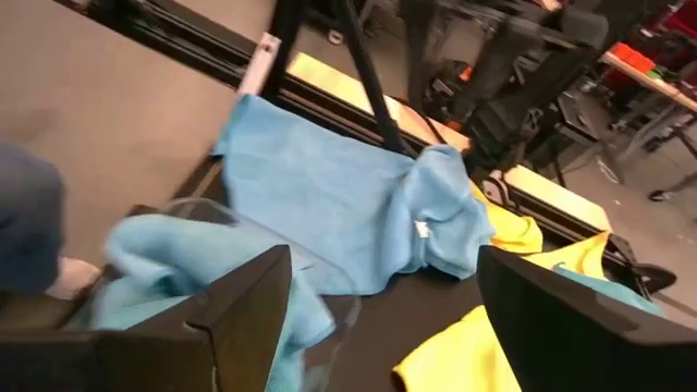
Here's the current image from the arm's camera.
- How far forward must the end effector still travel before its fingertips draw level with the blue towel seen at (378, 208) in cm?
- 35.5 cm
- Quick one: lateral offset from the jaws to the yellow towel seen at (459, 363) in cm?
- right: 10.6 cm
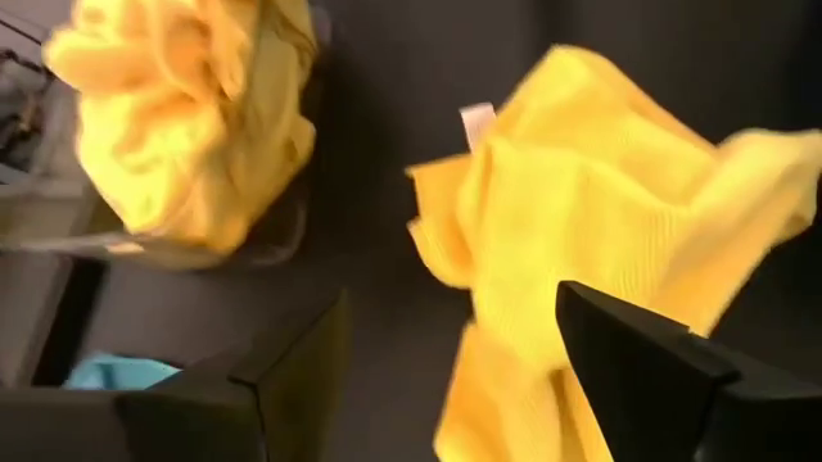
- How far forward must the end effector still travel before its fingertips draw level with the turquoise cloth seen at (107, 371) in cm?
- 14.6 cm
- Quick one: lateral offset from the jaws to the turquoise cloth seen at (107, 371) in cm?
- left: 23.1 cm
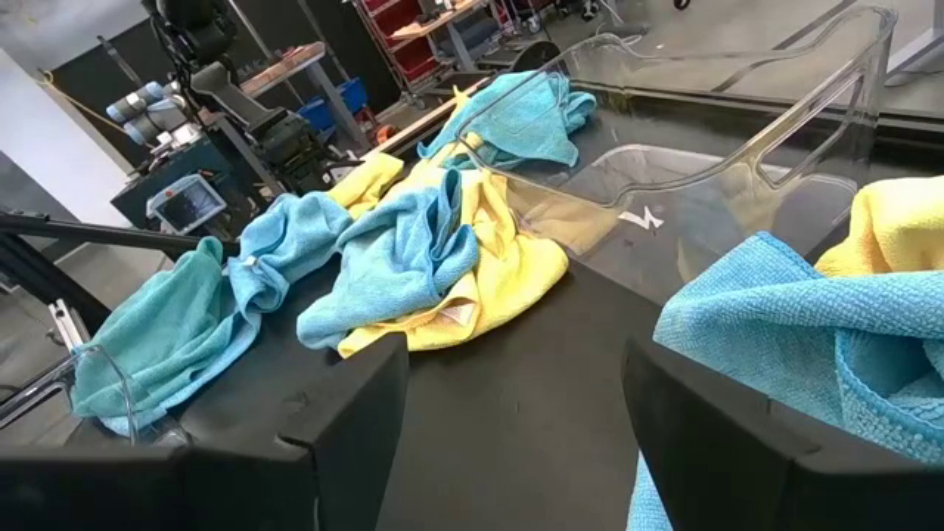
- How far forward must the end effector still travel before its fingertips draw level with the blue towel seen at (407, 252) in cm?
- 29.6 cm
- Quick one: lateral offset from the jaws to the turquoise cloth seen at (823, 339) in cm?
- right: 11.0 cm
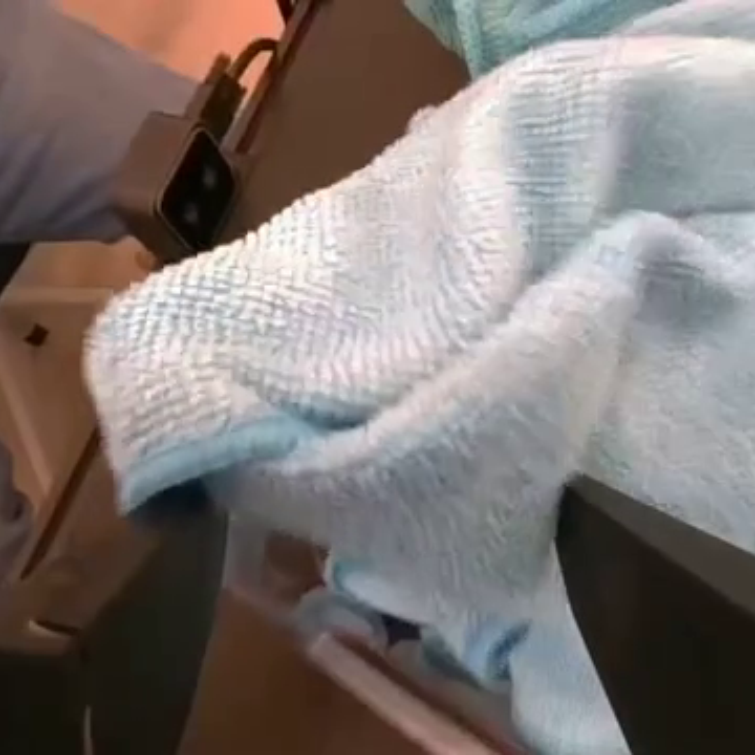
- How far forward must the end effector still travel before its fingertips draw level with the blue towel seen at (646, 284) in cm?
- 0.9 cm
- Quick one: lateral offset from the jaws to the blue towel seen at (646, 284) in cm?
- right: 3.8 cm
